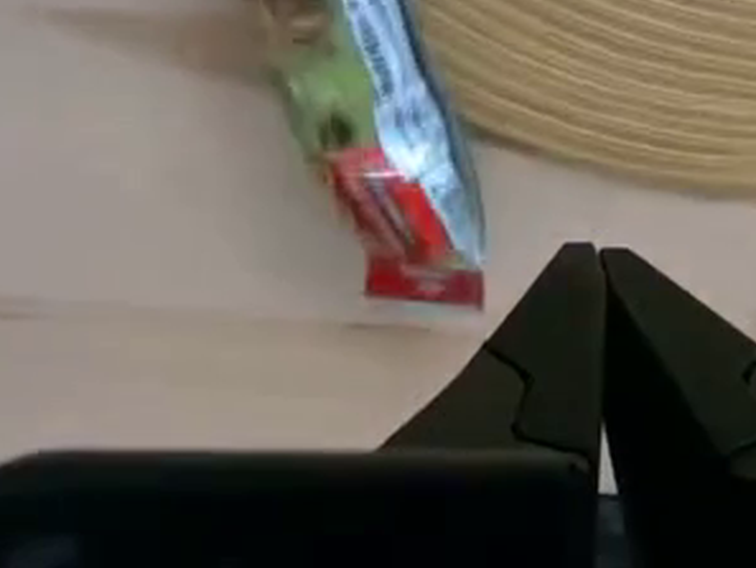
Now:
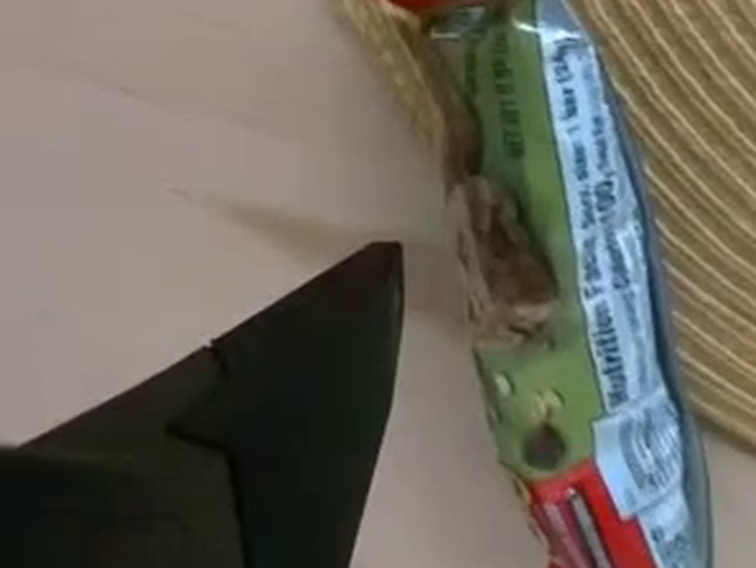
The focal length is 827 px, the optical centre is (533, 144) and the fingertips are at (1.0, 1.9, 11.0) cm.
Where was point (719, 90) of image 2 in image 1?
out of view
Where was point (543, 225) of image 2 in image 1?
out of view
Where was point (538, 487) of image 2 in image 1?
[337, 167]
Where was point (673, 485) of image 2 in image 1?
[442, 156]
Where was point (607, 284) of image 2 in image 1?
[363, 0]
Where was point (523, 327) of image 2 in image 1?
[303, 38]
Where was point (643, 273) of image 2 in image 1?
out of view
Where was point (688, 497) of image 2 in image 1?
[456, 167]
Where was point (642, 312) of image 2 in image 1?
[396, 23]
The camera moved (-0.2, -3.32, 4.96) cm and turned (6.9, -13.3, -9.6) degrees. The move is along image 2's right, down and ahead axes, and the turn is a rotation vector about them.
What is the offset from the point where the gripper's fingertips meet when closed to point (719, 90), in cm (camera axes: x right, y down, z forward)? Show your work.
Same point in image 1: out of view, so can't triangulate
Estimated depth ≈ 14.6 cm
Right of the camera = (x - centre x) × depth / focal length = (719 - 533) × 14.6 / 827 = 3.3 cm
Down from the camera = (y - centre y) × depth / focal length = (90 - 144) × 14.6 / 827 = -1.0 cm
Offset = (right, down, depth) - fingertips = (3.3, -1.0, 14.6) - (1.0, 1.9, 11.0) = (2.3, -2.9, 3.6) cm
Would closing now pinch that exact spot? no
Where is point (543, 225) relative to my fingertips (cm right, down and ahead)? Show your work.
Same point in image 1: out of view, so can't triangulate
Estimated depth ≈ 11.8 cm
Right of the camera = (x - centre x) × depth / focal length = (543 - 533) × 11.8 / 827 = 0.1 cm
Down from the camera = (y - centre y) × depth / focal length = (225 - 144) × 11.8 / 827 = 1.2 cm
Offset = (right, down, depth) - fingertips = (0.1, 1.2, 11.8) - (1.0, 1.9, 11.0) = (-0.9, -0.7, 0.8) cm
Would closing now pinch that exact spot? maybe
